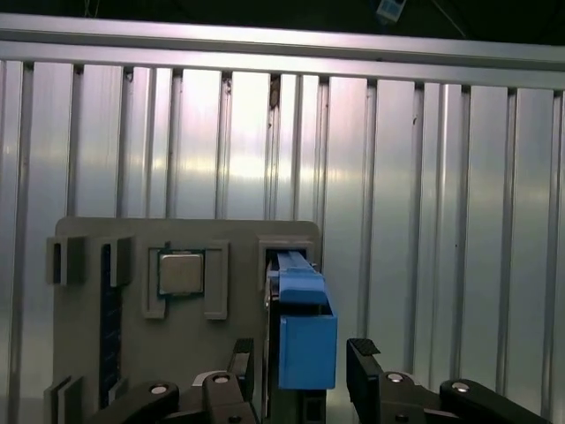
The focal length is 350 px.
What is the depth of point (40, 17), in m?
0.28
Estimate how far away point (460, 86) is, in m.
0.29
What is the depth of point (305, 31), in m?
0.29
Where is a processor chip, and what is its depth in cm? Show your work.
Position in the image: (181, 273)
Edge pixels: (159, 273), (203, 273)
Size in the image = 203 − 159 = 44 px
Actual size ≈ 3.3 cm
Depth = focal length × actual size ÷ size in the image = 350 × 3.3 ÷ 44 = 26.2 cm
